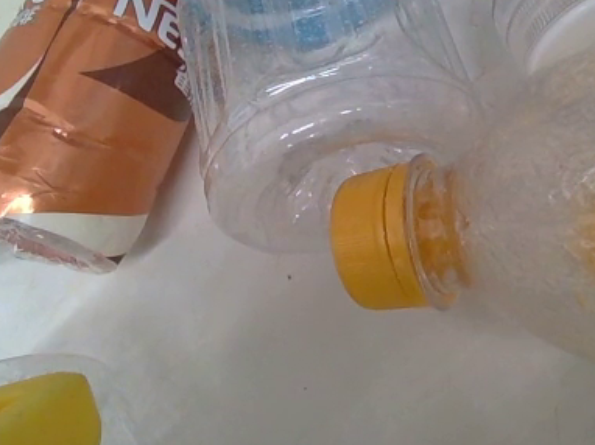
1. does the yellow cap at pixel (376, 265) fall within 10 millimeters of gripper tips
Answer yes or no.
No
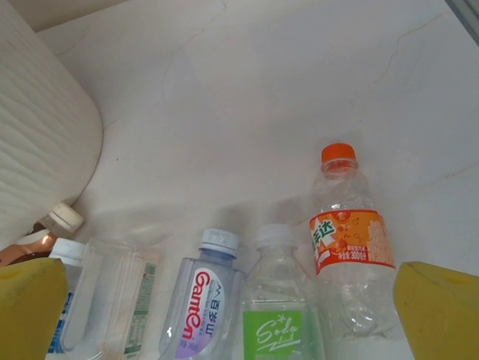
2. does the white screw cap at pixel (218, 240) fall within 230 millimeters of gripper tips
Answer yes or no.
Yes
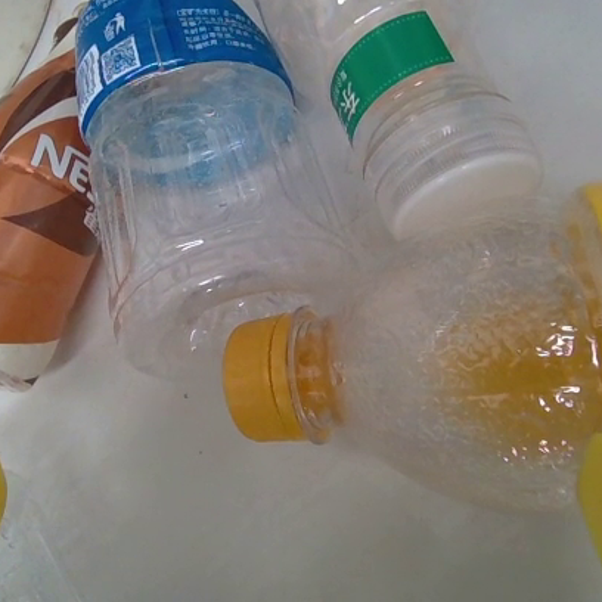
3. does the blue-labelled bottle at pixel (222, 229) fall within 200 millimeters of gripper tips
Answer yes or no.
Yes
